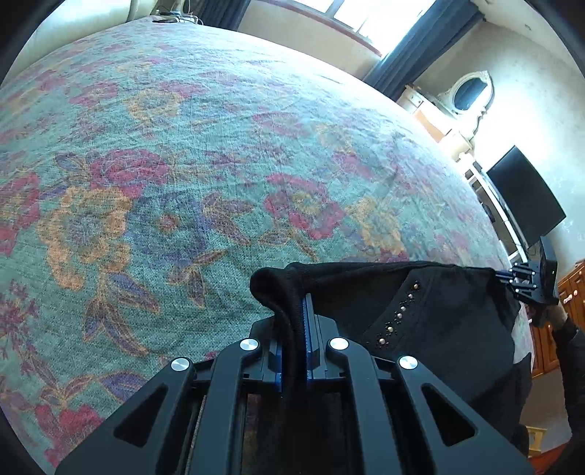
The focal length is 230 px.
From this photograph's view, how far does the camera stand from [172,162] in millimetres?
146

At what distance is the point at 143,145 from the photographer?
0.141 meters

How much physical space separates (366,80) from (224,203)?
296.4cm

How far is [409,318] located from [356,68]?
9.988 feet

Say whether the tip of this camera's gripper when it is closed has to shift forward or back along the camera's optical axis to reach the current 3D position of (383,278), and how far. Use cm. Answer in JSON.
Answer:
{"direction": "forward", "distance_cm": 3.8}

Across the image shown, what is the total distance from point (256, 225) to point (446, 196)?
1.735 feet

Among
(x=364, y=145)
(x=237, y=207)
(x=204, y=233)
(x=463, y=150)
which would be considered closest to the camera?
(x=204, y=233)

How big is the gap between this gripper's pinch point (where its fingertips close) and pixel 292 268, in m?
0.020

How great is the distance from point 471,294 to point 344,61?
292.2 centimetres

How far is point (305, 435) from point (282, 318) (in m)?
0.064

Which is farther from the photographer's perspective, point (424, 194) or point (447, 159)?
point (447, 159)

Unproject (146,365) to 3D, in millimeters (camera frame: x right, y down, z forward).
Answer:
(-70, 58, 78)

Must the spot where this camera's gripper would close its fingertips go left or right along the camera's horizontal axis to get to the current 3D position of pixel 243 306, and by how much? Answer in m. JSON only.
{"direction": "left", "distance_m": 0.027}

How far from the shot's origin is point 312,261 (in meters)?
0.157

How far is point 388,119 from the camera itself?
2.020ft

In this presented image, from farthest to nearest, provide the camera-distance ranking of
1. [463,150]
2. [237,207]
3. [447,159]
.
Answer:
[463,150] > [447,159] > [237,207]

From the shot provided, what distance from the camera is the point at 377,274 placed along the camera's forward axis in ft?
0.545

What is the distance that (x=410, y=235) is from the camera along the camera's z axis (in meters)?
0.247

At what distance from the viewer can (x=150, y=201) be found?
123 millimetres

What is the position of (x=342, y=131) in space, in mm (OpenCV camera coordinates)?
(79, -181, 323)

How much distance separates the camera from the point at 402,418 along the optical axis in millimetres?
49

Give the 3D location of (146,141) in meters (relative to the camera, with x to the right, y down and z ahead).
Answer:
(-0.124, -0.087, 0.144)

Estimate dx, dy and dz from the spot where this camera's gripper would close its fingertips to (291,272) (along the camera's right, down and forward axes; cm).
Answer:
(0.0, -1.9, -0.5)

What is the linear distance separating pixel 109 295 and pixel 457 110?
3.112 m

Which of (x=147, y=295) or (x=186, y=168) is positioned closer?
(x=147, y=295)

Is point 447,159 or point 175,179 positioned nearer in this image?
point 175,179

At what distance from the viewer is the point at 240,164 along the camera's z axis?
17.7cm
